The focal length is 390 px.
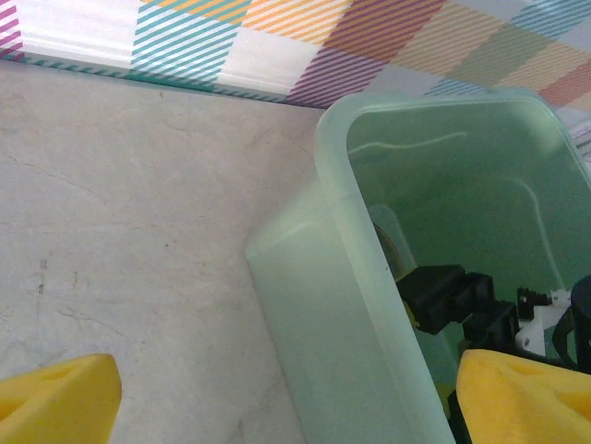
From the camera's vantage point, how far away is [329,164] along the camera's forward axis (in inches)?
7.79

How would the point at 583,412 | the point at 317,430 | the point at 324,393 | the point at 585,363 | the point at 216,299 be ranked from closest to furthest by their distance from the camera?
the point at 583,412 < the point at 585,363 < the point at 324,393 < the point at 317,430 < the point at 216,299

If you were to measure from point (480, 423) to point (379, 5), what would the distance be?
36.8cm

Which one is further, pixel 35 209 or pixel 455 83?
pixel 455 83

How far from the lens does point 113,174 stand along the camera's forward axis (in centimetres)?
33.4

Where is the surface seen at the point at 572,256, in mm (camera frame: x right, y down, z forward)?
(230, 29, 328)

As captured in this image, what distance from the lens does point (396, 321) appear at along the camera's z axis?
0.598ft

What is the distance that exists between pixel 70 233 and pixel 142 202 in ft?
0.205

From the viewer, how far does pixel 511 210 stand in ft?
1.183

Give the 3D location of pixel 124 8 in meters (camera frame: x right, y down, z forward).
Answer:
(-0.141, -0.175, 0.315)

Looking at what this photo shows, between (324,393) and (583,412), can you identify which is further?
(324,393)

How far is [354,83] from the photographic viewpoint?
46.1 cm

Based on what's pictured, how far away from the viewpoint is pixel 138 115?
0.363 meters

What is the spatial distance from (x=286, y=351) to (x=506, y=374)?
266mm

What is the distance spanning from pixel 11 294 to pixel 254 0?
0.985ft

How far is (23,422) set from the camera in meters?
0.060

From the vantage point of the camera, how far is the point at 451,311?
289 millimetres

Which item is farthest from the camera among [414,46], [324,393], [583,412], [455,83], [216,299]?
[455,83]

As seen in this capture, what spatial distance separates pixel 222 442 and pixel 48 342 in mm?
152

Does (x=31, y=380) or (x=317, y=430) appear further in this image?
(x=317, y=430)

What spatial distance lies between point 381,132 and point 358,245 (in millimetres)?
100

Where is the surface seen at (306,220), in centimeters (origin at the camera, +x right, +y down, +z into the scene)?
(0.7, -0.1, 24.8)

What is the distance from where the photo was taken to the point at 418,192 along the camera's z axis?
43.2cm
